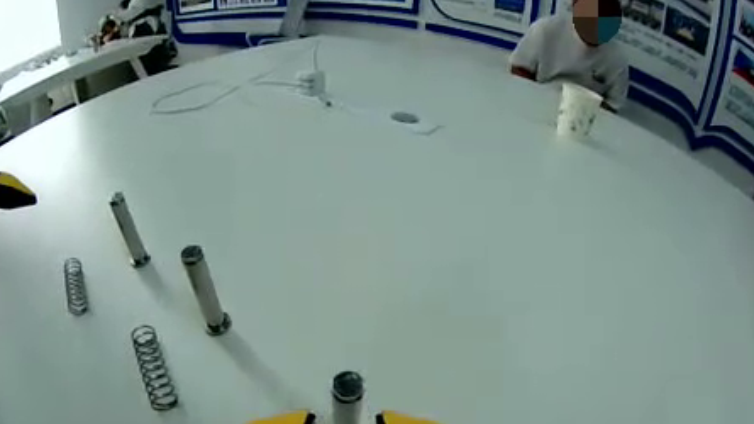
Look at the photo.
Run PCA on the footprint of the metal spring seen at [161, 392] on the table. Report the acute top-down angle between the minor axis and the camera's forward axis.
52 degrees
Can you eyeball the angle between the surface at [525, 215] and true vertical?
90 degrees
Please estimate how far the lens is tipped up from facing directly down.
55 degrees
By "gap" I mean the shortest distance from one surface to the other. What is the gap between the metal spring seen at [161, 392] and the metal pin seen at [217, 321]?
2.9 cm
